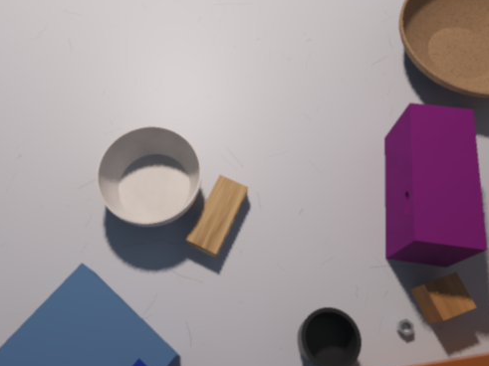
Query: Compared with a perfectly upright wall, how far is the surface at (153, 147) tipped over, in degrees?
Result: 28
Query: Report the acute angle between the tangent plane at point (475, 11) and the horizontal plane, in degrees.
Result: 33
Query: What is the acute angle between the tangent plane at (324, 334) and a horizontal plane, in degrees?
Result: 0
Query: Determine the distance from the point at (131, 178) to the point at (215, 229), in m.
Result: 0.08
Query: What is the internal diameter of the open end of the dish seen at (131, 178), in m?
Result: 0.07
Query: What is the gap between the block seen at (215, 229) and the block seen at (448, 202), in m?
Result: 0.10
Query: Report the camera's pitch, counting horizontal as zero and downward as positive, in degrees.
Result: 69
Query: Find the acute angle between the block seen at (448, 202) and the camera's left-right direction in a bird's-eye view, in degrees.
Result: 83
